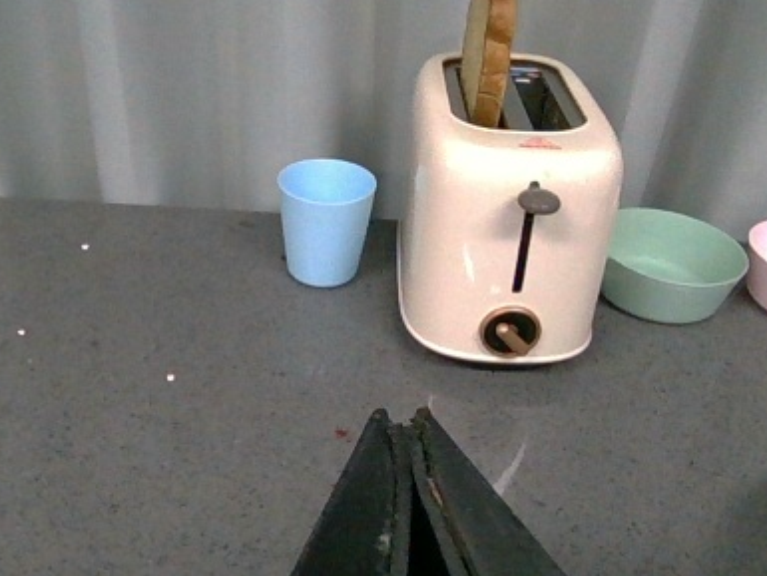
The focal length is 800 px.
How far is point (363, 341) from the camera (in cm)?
58.1
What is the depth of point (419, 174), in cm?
53.0
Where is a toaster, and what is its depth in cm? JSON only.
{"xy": [507, 224], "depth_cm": 48.7}
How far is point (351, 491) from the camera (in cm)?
8.1
